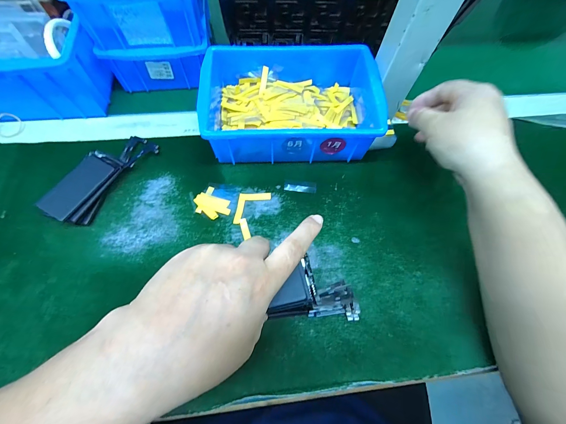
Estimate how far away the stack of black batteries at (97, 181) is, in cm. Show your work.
Endpoints: (55, 219), (138, 137)
Actual span ~ 13.3 cm
Apparent span = sqrt((138 - 55)**2 + (219 - 137)**2) = 117 px
Focal length ~ 250 px
Depth = focal length * actual span / apparent span = 250 * 13.3 / 117 = 28.4 cm
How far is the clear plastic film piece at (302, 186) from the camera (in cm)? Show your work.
Endpoints: (283, 186), (316, 188)
Actual span ~ 3.9 cm
Apparent span = sqrt((316 - 283)**2 + (188 - 186)**2) = 33 px
Depth = focal length * actual span / apparent span = 250 * 3.9 / 33 = 29.5 cm
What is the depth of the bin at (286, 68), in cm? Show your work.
Endpoints: (196, 105), (387, 103)
Actual span ~ 23.5 cm
Apparent span = sqrt((387 - 196)**2 + (105 - 103)**2) = 191 px
Depth = focal length * actual span / apparent span = 250 * 23.5 / 191 = 30.8 cm
